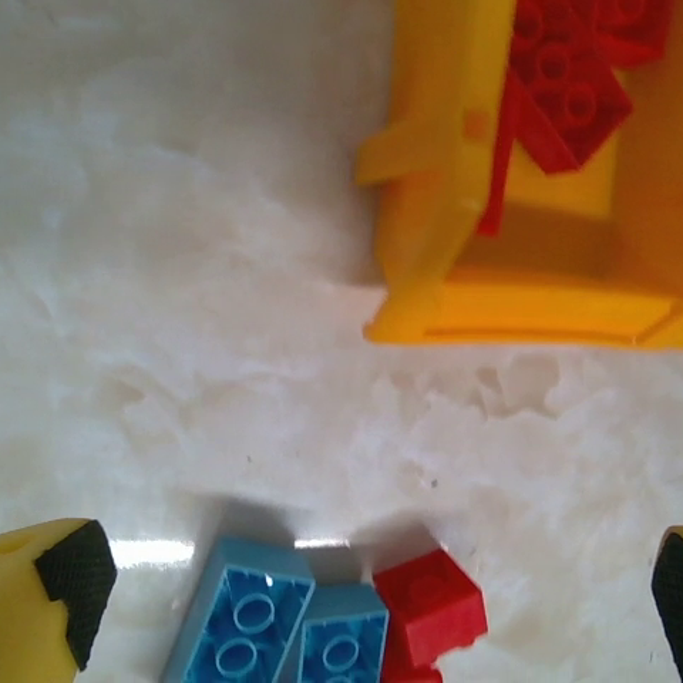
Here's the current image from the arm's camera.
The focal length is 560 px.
Suppose the blue plastic brick @ (253, 591) was accidentally set down in the small red plastic brick @ (437, 615)'s spot. To return it, should it go right or left in this view?
A) left
B) right
A
Suppose the robot picks up the small red plastic brick @ (437, 615), then the blue plastic brick @ (253, 591). Which way does its hand move between the picks, left or right?
A) left
B) right
A
